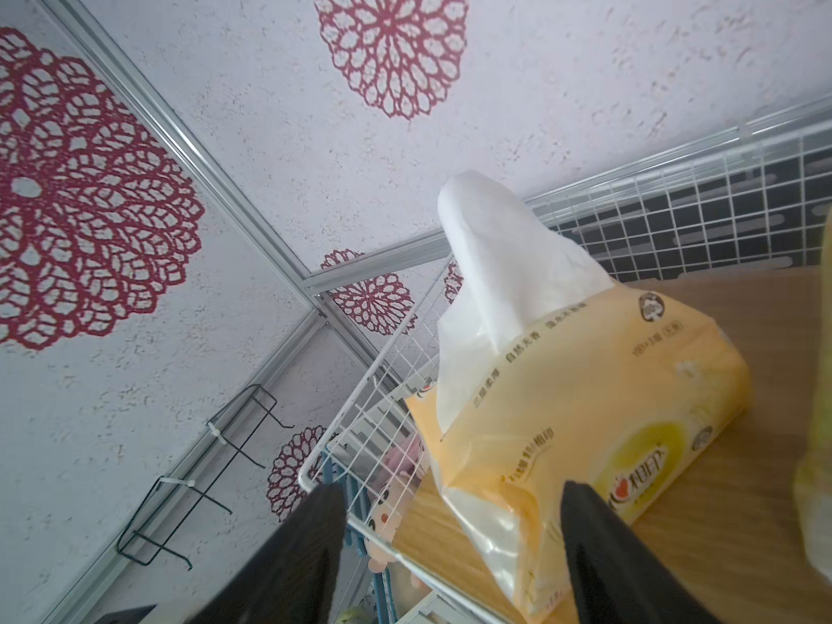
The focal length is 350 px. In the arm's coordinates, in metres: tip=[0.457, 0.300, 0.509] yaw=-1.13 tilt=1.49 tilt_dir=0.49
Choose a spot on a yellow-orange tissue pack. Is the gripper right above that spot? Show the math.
Yellow-orange tissue pack: at (669, 392)
Where the gripper would land: (528, 586)
Offset right in the picture ~ 0.068 m
Offset up in the picture ~ 0.042 m
Picture right, in the arm's axes = (cos(yaw), sin(yaw)) = (cos(-1.13), sin(-1.13)) = (0.427, -0.904)
Picture up, in the arm's axes = (-sin(yaw), cos(yaw)) = (0.904, 0.427)
Move = offset right * picture right + offset up * picture up = 0.068 * (0.427, -0.904) + 0.042 * (0.904, 0.427) = (0.067, -0.044) m
Target = tip + move = (0.457, 0.300) + (0.067, -0.044) = (0.524, 0.256) m
Distance to move = sqrt(0.067**2 + (-0.044)**2) = 0.080 m
Lined up (within 0.02 m)? 0.080 >= 0.02, so no
